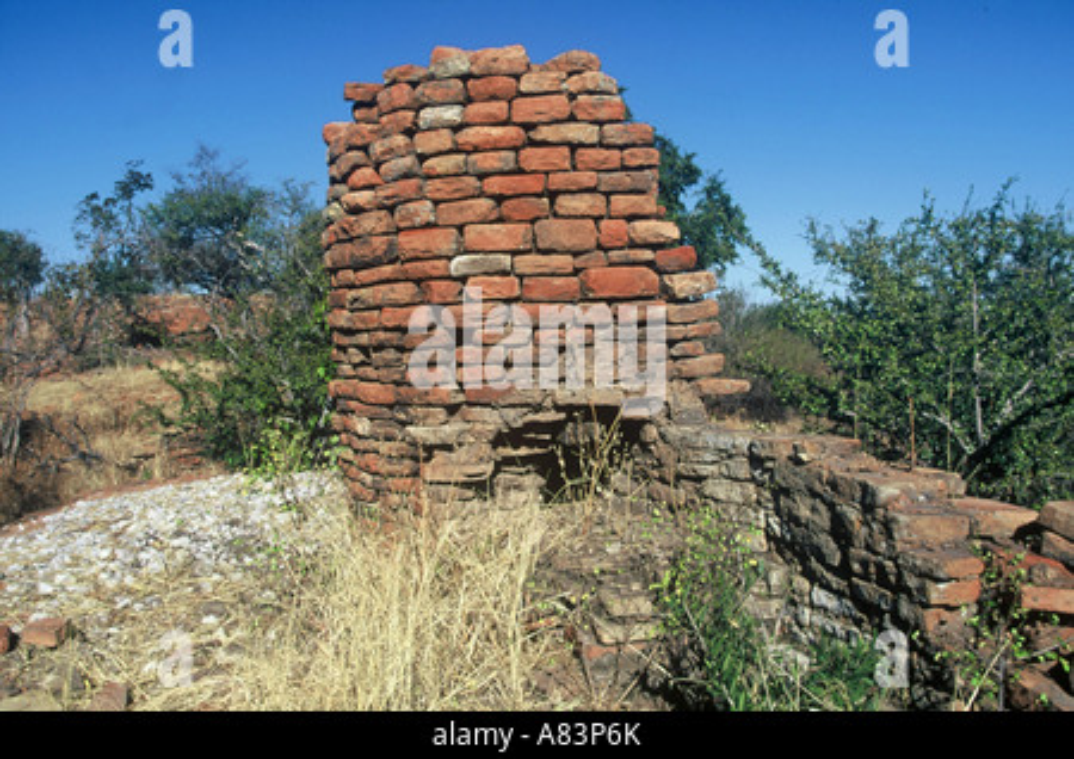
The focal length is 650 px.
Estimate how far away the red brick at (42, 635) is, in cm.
293.1
